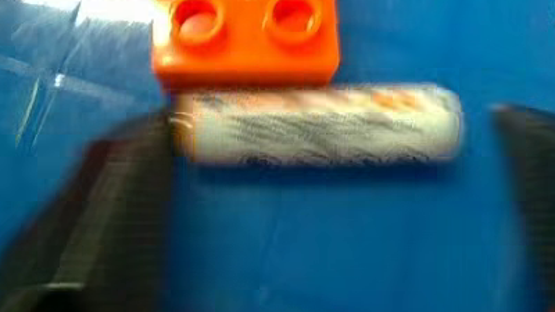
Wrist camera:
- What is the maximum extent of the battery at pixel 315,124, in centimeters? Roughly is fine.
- 5 centimeters.
